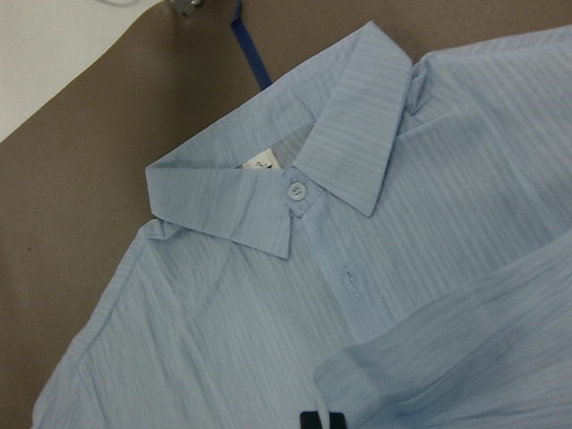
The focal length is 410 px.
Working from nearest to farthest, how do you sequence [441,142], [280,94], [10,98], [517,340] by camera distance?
[517,340] → [441,142] → [280,94] → [10,98]

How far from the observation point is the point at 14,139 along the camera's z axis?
1.333 ft

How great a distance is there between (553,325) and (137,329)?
0.946 ft

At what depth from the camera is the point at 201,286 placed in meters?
0.312

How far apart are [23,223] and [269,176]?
26.1 cm

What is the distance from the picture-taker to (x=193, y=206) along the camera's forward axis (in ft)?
1.032

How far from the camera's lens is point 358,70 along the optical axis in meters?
0.276

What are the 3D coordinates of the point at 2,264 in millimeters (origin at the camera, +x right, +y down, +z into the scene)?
(-278, 50, 403)

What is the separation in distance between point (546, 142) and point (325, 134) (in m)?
0.130

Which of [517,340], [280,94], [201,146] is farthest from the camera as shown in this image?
[201,146]

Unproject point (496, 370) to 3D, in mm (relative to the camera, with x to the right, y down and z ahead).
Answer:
(112, 84, 220)

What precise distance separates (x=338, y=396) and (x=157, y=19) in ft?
1.048

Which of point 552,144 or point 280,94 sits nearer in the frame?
point 552,144

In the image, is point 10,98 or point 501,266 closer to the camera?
point 501,266

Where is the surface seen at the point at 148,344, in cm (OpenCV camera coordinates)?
(-11.0, 10.5, 32.8)

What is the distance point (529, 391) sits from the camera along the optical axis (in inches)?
8.56

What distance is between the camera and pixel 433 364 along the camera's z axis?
0.702 ft

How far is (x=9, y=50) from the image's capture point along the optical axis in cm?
46.7

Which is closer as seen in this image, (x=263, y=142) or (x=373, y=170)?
(x=373, y=170)

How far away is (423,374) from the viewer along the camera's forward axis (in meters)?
0.214

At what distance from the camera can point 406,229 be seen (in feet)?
0.848

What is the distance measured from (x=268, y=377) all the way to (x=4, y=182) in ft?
1.076

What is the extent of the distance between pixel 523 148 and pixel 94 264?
1.099ft
